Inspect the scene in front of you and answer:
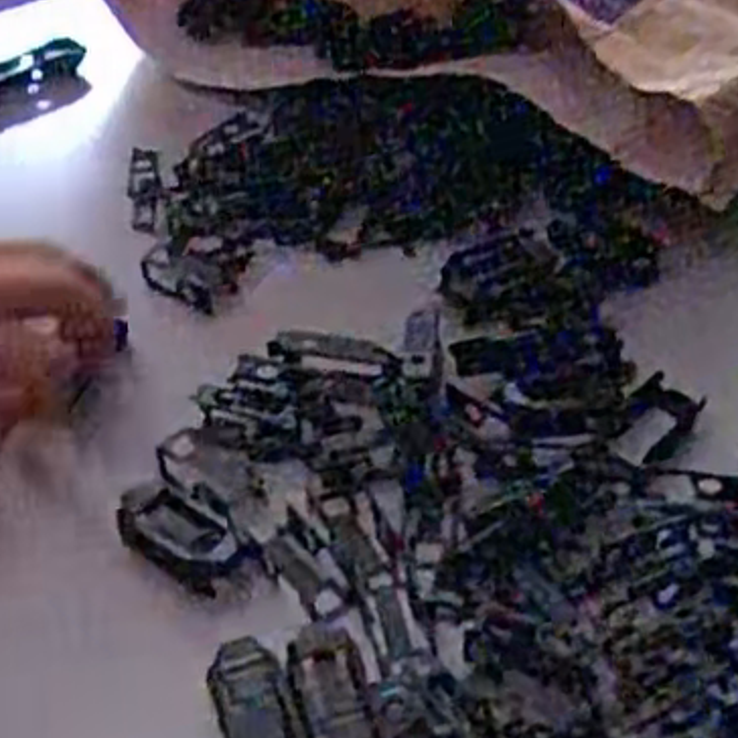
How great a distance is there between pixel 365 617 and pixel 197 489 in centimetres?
7.6

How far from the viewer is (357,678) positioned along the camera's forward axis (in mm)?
398

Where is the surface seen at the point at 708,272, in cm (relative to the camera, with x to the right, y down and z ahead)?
(14.1, -4.0, 53.6)

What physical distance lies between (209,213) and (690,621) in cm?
28.5

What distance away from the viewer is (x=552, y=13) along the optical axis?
56.3cm

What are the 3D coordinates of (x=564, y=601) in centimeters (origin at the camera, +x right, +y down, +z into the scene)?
(6.1, 7.2, 41.6)

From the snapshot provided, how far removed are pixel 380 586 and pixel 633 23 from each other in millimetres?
286

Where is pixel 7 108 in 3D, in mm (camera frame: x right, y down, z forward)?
(-188, -134, 653)

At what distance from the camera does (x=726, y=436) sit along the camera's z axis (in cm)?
47.4

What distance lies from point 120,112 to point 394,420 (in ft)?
1.041

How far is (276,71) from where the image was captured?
2.248ft

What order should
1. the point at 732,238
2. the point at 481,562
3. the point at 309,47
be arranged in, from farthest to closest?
the point at 309,47
the point at 732,238
the point at 481,562

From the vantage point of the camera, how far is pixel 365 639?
1.344ft

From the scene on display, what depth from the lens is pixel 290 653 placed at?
402mm

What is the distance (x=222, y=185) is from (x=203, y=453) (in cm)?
16.9

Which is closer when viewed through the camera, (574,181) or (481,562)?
(481,562)

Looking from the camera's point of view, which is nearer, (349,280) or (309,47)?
(349,280)

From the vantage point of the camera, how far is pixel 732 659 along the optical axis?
393 mm

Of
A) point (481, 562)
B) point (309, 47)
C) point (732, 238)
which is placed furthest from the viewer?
point (309, 47)

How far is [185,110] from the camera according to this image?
688mm

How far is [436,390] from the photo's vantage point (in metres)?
0.482

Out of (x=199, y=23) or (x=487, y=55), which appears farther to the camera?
(x=199, y=23)

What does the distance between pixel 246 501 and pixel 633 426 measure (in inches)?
5.65
